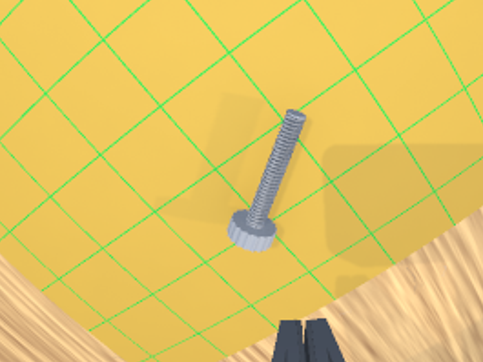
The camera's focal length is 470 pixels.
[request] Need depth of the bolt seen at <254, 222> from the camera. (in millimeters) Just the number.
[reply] 184
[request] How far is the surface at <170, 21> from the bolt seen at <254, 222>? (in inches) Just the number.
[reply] 3.3
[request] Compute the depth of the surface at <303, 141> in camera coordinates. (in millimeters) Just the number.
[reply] 181
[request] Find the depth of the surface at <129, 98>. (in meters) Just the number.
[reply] 0.174
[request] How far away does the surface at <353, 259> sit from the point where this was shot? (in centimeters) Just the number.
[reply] 20.9
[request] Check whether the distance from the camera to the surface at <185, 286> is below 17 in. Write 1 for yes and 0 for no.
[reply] 1
